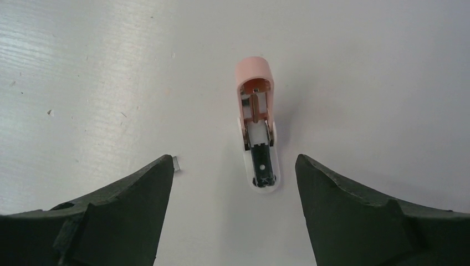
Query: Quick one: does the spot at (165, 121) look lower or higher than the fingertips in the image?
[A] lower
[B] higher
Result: [B]
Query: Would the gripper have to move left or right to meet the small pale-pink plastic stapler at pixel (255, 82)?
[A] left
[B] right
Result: [B]
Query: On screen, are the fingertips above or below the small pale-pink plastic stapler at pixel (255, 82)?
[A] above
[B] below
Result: [B]
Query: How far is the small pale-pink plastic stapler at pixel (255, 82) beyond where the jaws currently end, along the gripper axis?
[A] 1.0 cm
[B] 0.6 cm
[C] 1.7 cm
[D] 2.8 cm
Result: [D]
